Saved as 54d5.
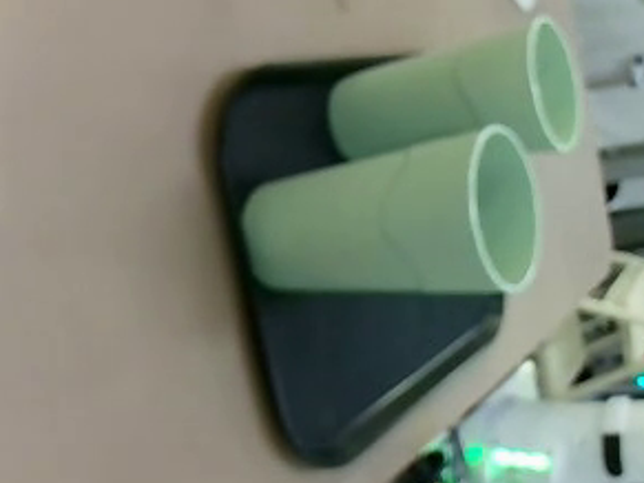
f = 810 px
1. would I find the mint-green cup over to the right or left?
right
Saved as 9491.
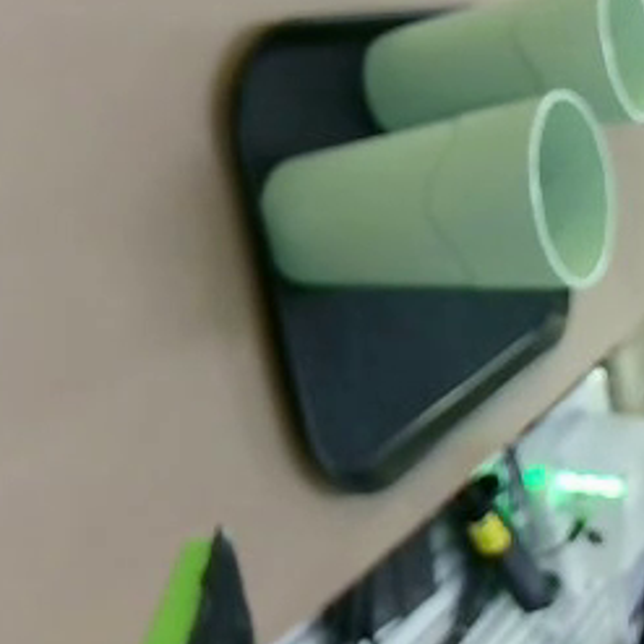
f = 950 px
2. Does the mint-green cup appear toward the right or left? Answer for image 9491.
right
